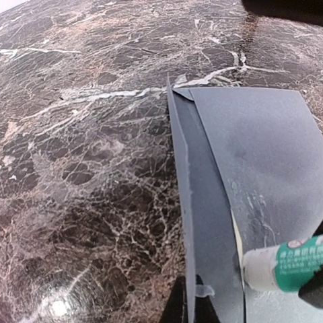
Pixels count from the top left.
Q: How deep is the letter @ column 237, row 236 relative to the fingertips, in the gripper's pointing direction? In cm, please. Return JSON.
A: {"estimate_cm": 2.6}
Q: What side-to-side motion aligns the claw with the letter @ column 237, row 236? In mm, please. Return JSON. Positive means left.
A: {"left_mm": -25}
